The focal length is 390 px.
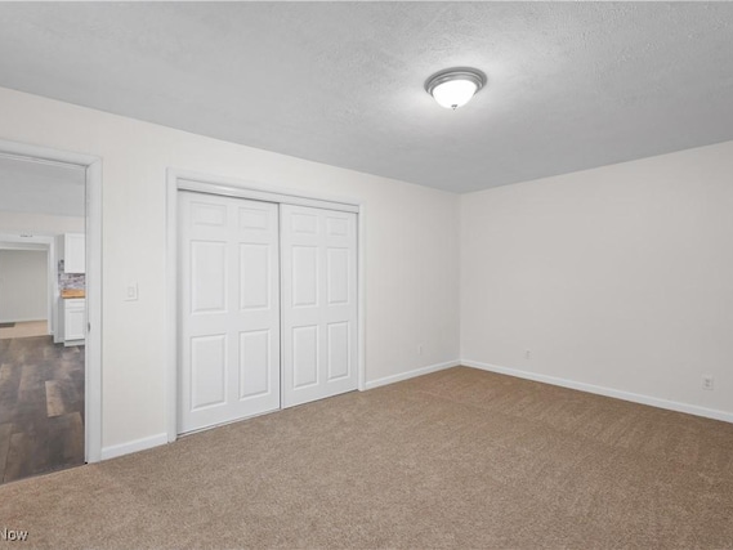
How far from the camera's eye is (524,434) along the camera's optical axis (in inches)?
123

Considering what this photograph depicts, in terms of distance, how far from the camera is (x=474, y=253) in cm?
539

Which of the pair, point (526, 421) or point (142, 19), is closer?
point (142, 19)

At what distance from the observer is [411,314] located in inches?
193

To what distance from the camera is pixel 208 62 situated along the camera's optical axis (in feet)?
6.97

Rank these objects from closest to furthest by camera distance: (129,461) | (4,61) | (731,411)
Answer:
(4,61) → (129,461) → (731,411)

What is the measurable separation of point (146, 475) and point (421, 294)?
137 inches

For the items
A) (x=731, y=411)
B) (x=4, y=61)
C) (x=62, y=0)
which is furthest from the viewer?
(x=731, y=411)

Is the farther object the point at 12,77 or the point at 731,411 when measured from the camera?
the point at 731,411

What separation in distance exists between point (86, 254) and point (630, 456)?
13.4 ft

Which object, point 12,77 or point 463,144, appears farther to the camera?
point 463,144

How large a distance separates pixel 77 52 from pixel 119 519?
2459 millimetres

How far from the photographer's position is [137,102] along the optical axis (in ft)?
8.54

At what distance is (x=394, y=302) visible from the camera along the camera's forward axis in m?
4.72

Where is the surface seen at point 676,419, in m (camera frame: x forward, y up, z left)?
(3.45, -1.29, -2.77)

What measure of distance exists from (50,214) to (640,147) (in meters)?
6.19

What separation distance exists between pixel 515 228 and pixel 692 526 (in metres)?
3.53

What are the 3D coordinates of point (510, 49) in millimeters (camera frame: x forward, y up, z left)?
(1987, 1156, -740)

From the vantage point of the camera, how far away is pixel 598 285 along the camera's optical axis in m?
4.23

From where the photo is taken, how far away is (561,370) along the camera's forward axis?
178 inches

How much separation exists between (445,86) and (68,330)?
5.33m

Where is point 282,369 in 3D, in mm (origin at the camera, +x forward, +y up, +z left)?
(3807, -923, 820)

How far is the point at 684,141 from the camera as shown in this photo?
3357 millimetres
